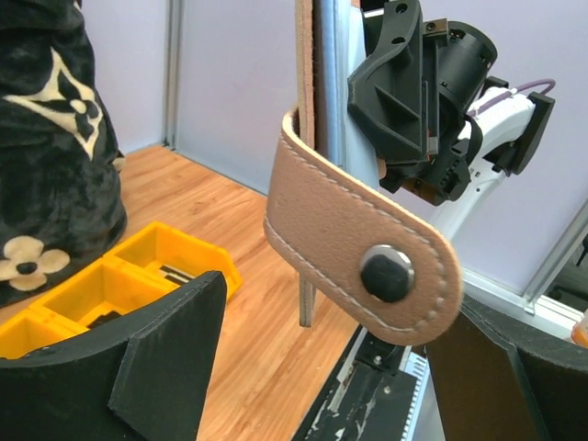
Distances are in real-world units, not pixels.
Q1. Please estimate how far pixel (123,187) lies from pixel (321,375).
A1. Approximately 595 millimetres

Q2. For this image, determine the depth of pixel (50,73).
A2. Approximately 541 millimetres

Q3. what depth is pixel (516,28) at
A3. Approximately 676 millimetres

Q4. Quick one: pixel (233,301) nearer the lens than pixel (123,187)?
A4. Yes

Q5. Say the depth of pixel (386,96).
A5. Approximately 208 millimetres

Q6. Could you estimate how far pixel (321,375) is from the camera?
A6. Approximately 593 millimetres

